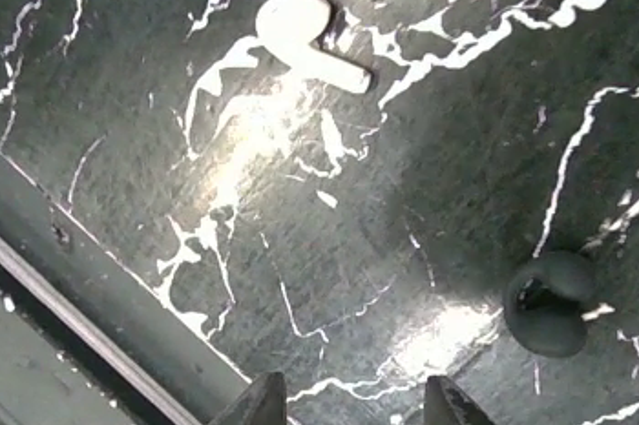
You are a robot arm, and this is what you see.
* **the white earbud at (291, 20) horizontal offset from tool tip:** 0.014 metres left
